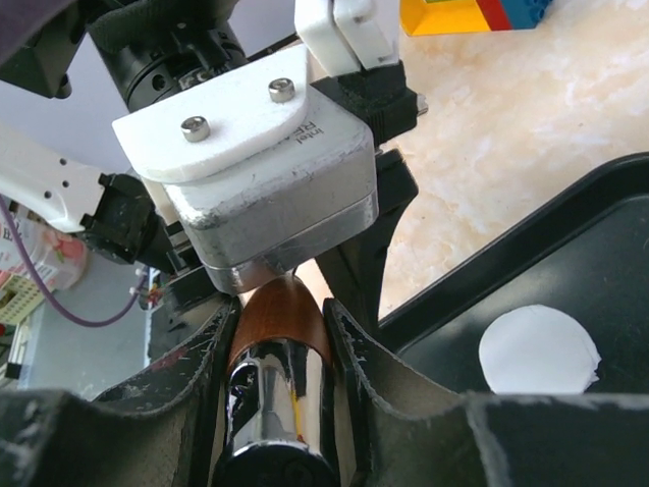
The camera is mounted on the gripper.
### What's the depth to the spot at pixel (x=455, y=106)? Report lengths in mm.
Looking through the camera, the spot at pixel (x=455, y=106) is about 388 millimeters away.

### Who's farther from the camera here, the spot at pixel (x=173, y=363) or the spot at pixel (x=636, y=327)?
Between the spot at pixel (x=173, y=363) and the spot at pixel (x=636, y=327), the one lying at greater depth is the spot at pixel (x=636, y=327).

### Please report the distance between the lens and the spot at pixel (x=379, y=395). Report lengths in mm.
Relative to the camera, the spot at pixel (x=379, y=395) sits at a depth of 74 millimeters.

